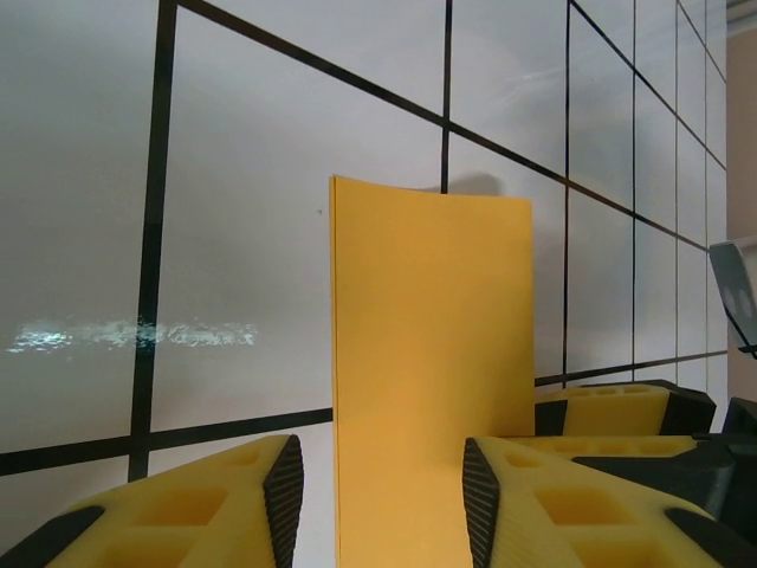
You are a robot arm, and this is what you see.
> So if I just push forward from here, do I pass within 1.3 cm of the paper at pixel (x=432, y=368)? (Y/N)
N
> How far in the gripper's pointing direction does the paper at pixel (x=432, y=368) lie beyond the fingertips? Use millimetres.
roughly 63 mm
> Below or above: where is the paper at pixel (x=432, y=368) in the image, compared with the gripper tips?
above
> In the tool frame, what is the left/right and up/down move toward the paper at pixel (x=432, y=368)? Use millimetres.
right: 17 mm, then down: 25 mm
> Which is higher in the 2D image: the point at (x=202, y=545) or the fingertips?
the fingertips
